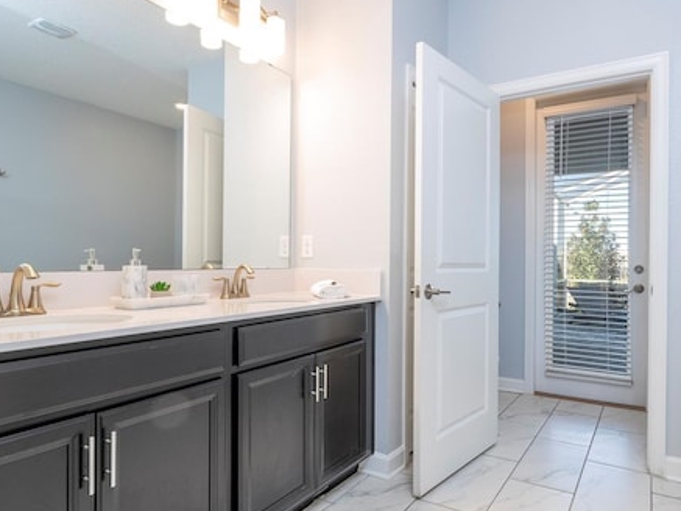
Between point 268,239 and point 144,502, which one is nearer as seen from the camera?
point 144,502

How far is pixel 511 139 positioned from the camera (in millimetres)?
3538

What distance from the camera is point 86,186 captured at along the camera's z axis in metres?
1.80

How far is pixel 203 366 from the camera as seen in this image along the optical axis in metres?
1.47

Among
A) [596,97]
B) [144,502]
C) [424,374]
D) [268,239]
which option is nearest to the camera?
[144,502]

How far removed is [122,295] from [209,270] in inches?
17.3

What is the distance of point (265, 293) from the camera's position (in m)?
2.38

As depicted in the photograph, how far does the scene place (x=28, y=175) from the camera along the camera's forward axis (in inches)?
65.3

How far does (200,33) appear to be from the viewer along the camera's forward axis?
214 centimetres

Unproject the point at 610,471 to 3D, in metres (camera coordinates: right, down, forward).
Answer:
(1.31, 1.05, 2.18)

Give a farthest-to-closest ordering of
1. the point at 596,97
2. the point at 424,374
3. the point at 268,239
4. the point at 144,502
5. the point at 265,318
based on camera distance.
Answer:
the point at 596,97
the point at 268,239
the point at 424,374
the point at 265,318
the point at 144,502

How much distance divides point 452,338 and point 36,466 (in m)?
1.64

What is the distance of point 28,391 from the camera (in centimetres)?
112

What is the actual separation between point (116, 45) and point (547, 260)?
2.94m

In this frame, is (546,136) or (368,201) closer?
(368,201)

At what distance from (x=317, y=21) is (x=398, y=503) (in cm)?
238

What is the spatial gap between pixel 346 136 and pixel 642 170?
6.91 feet

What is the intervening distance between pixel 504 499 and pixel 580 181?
229 cm

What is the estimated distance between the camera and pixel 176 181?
208 centimetres

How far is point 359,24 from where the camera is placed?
2.35m

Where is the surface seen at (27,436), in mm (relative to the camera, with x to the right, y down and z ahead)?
(-698, 409, 1126)

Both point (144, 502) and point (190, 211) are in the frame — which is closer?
point (144, 502)

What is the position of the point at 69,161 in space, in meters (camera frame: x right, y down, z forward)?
(-0.94, -0.33, 1.75)
